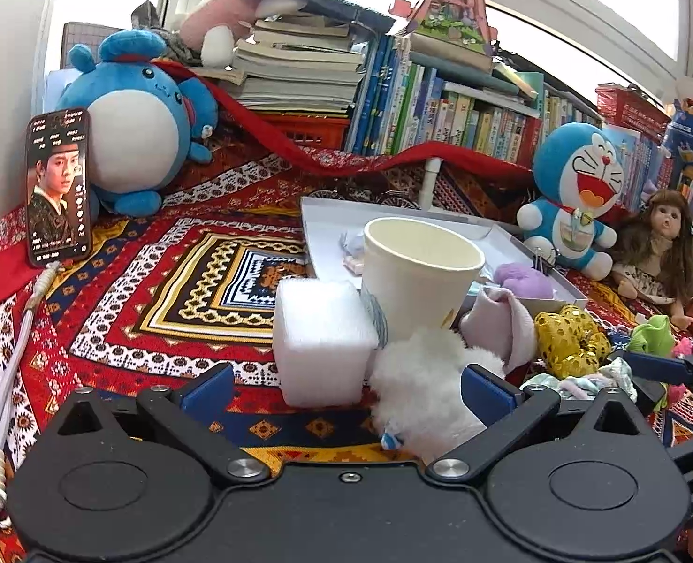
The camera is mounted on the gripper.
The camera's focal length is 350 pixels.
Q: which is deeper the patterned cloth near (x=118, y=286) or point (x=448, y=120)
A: In terms of distance to the camera, between the patterned cloth near (x=118, y=286) and point (x=448, y=120) the larger belongs to point (x=448, y=120).
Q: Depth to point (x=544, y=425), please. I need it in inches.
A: In this image, the depth of point (x=544, y=425) is roughly 3 in.
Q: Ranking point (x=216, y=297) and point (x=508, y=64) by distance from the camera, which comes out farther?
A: Comparing how far point (x=216, y=297) and point (x=508, y=64) are from the camera, the farther is point (x=508, y=64).
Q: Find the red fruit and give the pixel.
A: I can't tell, because I don't see any red fruit.
